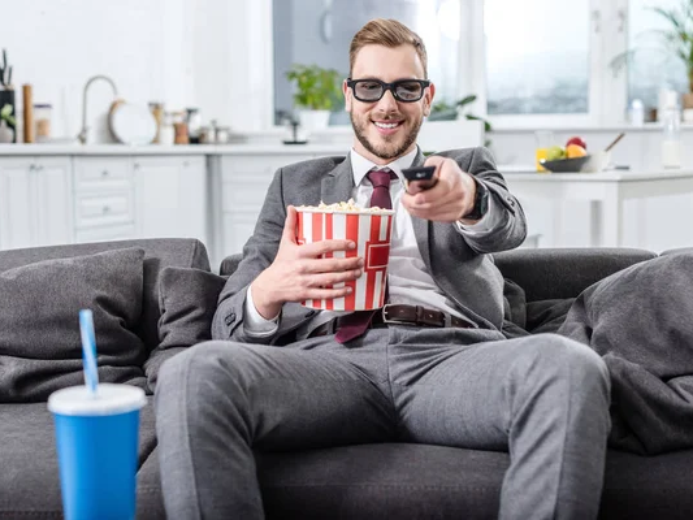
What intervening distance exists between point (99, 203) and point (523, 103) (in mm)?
2656

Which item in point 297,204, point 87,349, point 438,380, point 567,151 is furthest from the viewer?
point 567,151

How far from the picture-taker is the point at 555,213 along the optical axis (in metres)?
6.00

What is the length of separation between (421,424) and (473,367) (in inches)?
6.0

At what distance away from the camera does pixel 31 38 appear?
16.5ft

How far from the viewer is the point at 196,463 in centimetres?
142

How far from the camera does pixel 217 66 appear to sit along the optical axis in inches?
259

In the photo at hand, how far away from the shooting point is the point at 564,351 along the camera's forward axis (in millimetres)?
1498

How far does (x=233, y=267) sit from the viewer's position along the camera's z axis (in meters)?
2.38

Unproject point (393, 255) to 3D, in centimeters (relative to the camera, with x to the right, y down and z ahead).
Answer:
(9, -1, 201)

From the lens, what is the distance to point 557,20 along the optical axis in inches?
237

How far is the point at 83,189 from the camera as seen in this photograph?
480 cm

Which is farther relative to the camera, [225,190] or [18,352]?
[225,190]

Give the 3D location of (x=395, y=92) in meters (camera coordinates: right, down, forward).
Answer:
(0.09, -0.32, 1.99)

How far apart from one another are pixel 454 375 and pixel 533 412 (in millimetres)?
244

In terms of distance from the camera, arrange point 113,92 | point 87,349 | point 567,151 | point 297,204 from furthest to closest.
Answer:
point 113,92 > point 567,151 > point 297,204 > point 87,349

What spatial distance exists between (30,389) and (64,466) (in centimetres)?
100

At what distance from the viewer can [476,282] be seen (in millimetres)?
1957

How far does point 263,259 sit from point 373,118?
35 cm

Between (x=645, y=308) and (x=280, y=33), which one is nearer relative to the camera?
(x=645, y=308)

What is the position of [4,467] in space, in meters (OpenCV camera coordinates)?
(-0.56, 0.34, 1.70)

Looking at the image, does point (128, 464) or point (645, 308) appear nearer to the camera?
point (128, 464)

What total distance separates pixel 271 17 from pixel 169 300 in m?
4.75
